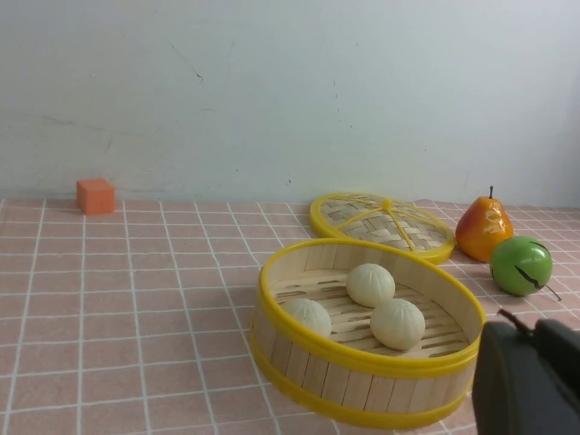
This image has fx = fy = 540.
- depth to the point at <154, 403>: 44.6 cm
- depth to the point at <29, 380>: 44.5 cm
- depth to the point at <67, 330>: 51.0 cm
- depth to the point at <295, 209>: 89.1 cm
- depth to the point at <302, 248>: 60.5 cm
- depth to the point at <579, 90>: 102.0 cm
